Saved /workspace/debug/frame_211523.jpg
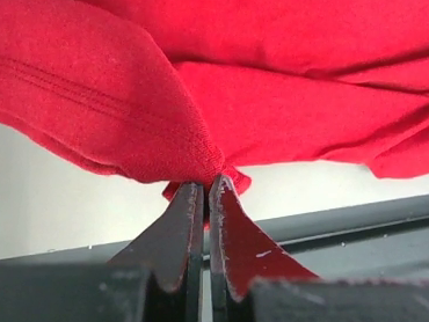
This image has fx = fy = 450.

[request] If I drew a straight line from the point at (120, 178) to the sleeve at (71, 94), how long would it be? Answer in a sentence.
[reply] The Euclidean distance from the point at (120, 178) to the sleeve at (71, 94) measures 16.2 centimetres.
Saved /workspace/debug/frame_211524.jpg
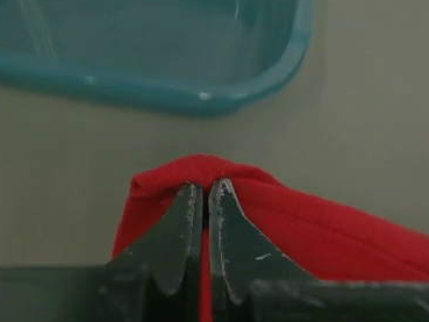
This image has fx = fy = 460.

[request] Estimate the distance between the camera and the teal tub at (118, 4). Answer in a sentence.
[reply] The distance from the camera to the teal tub at (118, 4) is 47.3 centimetres.
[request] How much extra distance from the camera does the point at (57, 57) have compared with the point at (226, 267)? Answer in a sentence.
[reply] From the viewpoint, the point at (57, 57) is farther than the point at (226, 267) by approximately 36.2 centimetres.
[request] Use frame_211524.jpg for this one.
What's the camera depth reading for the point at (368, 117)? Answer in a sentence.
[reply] The point at (368, 117) is at a depth of 43.5 centimetres.
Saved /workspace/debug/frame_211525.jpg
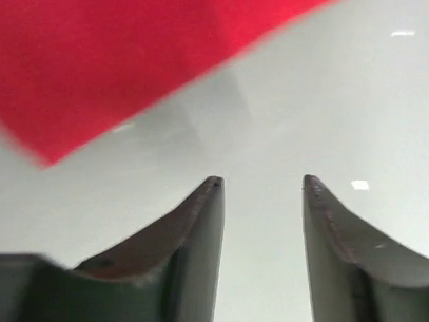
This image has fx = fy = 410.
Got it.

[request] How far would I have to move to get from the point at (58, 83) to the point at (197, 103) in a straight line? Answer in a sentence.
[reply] The point at (58, 83) and the point at (197, 103) are 5.6 centimetres apart.
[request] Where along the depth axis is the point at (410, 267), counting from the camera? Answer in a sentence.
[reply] From the viewpoint of this photo, the point at (410, 267) is 6.9 centimetres away.
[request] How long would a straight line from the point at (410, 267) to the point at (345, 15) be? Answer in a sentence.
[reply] distance from the point at (410, 267) to the point at (345, 15) is roughly 15.1 centimetres
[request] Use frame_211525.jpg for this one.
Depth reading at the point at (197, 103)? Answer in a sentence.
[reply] The range from the camera to the point at (197, 103) is 18.1 centimetres.
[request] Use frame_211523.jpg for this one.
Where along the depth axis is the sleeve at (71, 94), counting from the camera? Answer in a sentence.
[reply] The depth of the sleeve at (71, 94) is 18.5 centimetres.
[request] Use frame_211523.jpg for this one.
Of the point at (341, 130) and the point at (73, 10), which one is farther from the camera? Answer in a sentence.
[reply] Comparing how far the point at (73, 10) and the point at (341, 130) are from the camera, the farther is the point at (341, 130).
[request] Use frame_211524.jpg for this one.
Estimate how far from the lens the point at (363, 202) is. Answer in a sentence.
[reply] From the lens, the point at (363, 202) is about 39.9 centimetres away.
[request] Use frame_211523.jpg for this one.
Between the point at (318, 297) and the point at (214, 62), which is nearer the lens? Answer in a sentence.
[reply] Looking at the point at (214, 62) and the point at (318, 297), what sits nearer the lens is the point at (318, 297).
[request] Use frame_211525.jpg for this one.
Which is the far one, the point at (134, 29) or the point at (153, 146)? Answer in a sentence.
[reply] Of the point at (134, 29) and the point at (153, 146), the one farther from the camera is the point at (153, 146).
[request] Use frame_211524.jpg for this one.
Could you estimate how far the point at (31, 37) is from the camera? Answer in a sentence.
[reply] In camera coordinates, the point at (31, 37) has a depth of 45.0 centimetres.
